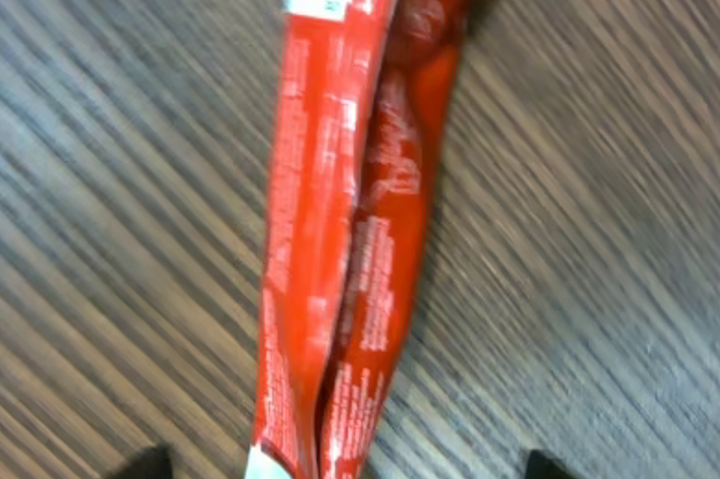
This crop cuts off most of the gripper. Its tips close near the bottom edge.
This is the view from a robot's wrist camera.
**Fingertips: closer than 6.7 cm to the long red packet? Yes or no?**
yes

